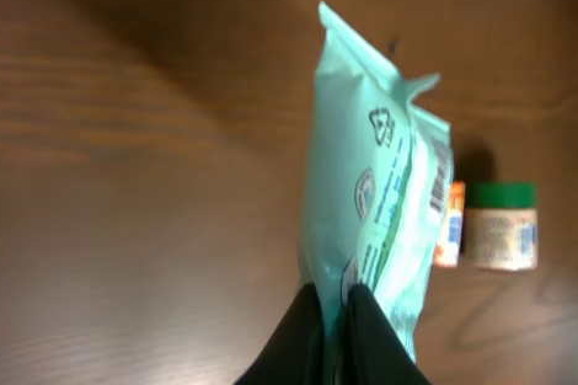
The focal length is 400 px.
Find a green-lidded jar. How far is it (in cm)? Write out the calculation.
Location: (502, 242)
Edge pixels: (501, 182), (501, 268)
Size in pixels = 268 − 182 = 86 px
Actual size ≈ 7.9 cm
Depth = focal length × actual size ÷ size in pixels = 400 × 7.9 ÷ 86 = 36.7 cm
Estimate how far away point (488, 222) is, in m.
0.372
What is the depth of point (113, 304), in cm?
27.6
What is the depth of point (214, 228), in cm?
30.8
